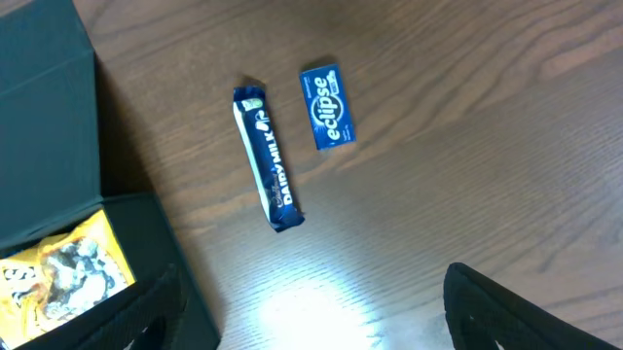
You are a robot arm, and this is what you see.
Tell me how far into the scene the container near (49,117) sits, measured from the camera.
31 cm.
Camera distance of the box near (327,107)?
About 30 cm.
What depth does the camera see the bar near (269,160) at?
Roughly 31 cm from the viewpoint.
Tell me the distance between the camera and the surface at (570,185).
The depth is 31 cm.
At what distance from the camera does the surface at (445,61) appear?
I'd estimate 32 cm.
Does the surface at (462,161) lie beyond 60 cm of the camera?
No
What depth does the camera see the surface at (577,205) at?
32 cm.
